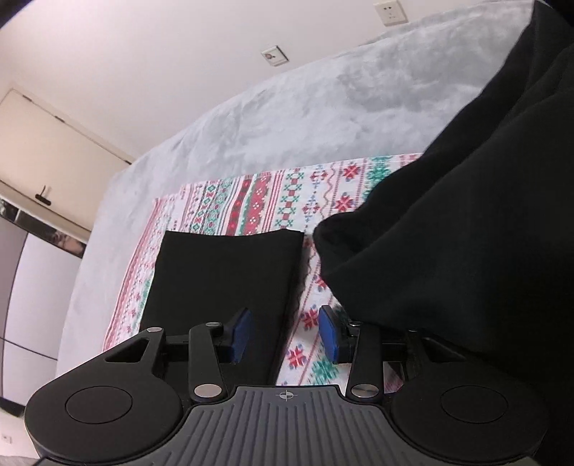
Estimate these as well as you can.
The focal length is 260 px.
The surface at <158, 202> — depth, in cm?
46.9 centimetres
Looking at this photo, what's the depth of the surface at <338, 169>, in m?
0.209 metres
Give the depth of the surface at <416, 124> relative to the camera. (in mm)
177 millimetres
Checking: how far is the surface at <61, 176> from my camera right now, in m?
1.690 metres
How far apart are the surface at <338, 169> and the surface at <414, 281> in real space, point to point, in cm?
12.9 centimetres
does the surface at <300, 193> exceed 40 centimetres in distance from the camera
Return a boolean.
False
